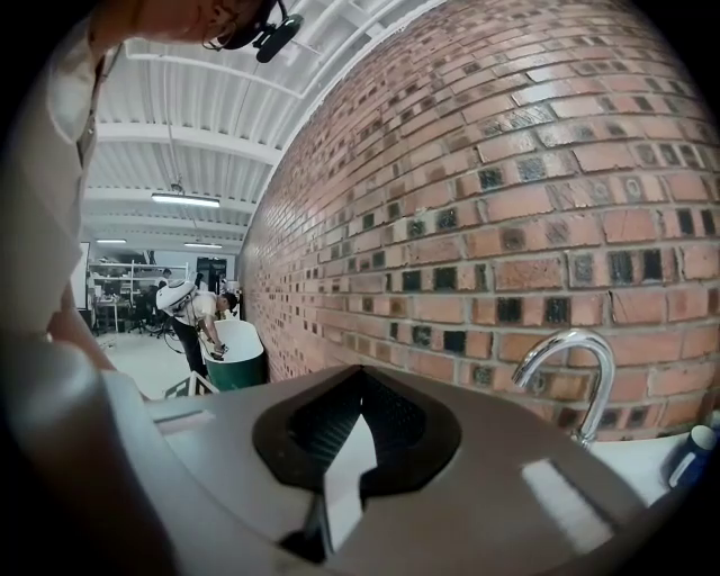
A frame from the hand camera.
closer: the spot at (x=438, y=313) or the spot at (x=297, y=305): the spot at (x=438, y=313)
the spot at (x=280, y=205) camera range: 1.228 m
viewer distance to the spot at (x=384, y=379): 0.087 m
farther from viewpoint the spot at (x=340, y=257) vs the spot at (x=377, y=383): the spot at (x=340, y=257)
